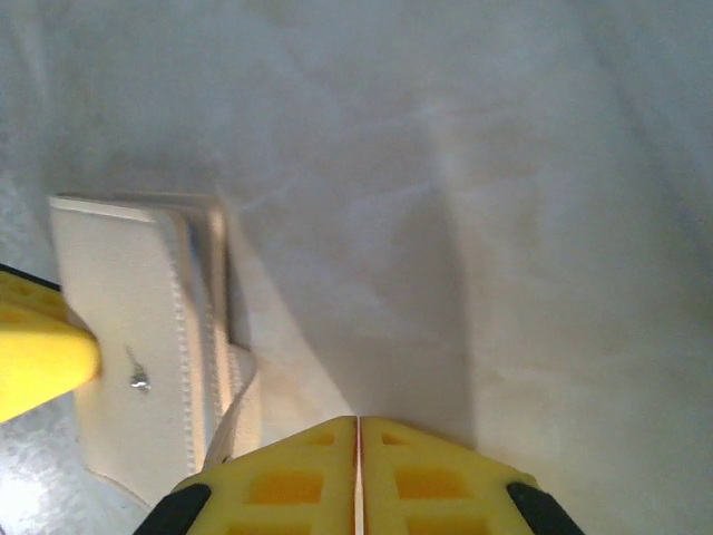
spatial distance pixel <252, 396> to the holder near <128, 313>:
4 cm.
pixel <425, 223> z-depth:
8 cm.
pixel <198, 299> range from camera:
11 cm.
